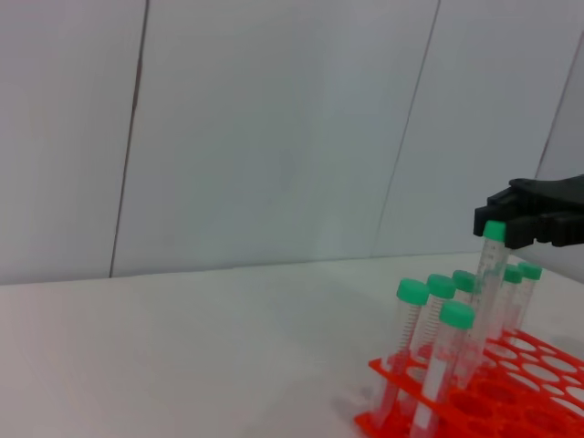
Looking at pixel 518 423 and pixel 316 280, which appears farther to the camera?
pixel 316 280

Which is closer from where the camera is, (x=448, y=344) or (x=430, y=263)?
(x=448, y=344)

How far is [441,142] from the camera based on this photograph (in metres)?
0.814

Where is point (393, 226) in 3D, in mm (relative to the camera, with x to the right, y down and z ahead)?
(160, 8, 823)

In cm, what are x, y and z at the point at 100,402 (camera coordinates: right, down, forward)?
(-12.5, 12.3, 37.9)

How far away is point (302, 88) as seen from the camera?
63.6 cm

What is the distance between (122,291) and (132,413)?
0.611 ft

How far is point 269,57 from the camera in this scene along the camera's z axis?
1.956 ft

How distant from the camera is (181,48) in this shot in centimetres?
53.8

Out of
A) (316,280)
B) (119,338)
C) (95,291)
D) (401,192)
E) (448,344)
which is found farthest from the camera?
(401,192)

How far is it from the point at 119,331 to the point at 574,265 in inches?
31.69

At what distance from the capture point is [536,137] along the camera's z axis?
0.953 meters

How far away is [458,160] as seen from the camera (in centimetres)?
85.4

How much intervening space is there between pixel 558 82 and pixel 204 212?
2.176 ft

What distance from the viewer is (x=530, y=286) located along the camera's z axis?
0.504 metres

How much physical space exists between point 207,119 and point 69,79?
0.141m

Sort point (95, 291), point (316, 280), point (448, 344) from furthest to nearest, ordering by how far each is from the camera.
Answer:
point (316, 280), point (95, 291), point (448, 344)

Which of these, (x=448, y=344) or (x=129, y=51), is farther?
(x=129, y=51)

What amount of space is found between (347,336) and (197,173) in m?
0.232

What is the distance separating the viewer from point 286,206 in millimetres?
688

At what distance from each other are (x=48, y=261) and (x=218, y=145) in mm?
206

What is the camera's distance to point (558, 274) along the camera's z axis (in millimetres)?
982

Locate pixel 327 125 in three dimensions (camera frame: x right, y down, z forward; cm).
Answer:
(5.0, -11.7, 67.7)
